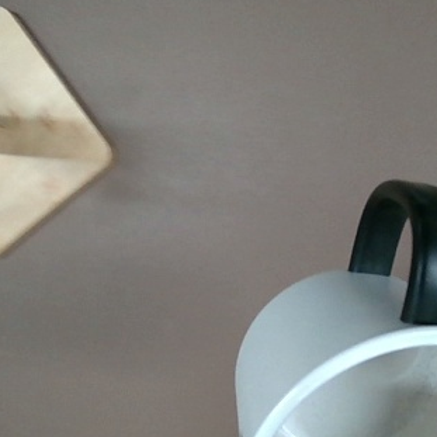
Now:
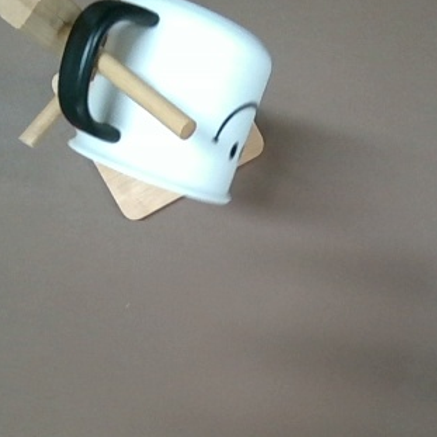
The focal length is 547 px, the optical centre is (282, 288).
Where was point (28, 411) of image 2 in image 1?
out of view
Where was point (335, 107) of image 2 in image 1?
[186, 93]
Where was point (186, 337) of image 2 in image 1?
[67, 381]
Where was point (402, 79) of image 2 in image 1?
[261, 44]
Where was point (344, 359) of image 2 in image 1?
hidden
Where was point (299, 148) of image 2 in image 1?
[154, 148]
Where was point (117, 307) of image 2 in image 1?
out of view
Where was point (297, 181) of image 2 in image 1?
[158, 188]
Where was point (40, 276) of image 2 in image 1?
out of view
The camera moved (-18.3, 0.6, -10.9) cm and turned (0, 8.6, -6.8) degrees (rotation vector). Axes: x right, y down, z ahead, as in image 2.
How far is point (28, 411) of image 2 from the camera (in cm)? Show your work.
In image 1: out of view, so can't triangulate
Depth ≈ 59.3 cm
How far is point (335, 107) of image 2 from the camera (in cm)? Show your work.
In image 1: (186, 93)
Lens distortion: small
Without the rotation = (186, 93) rotated by (0, -8.6, 6.8) degrees = (124, 71)
Disparity in x = 124 - 335 = -211 px
Pixels from centre = 124 - 282 = -158 px
Depth = (focal length · move right - pixels from centre · move ahead) / disparity = (547 · (-18.3) - (-158) · (-10.9)) / (-211) = (-10010.1 - 1722.2) / (-211) = -11732.3 / (-211) = 55.6 cm
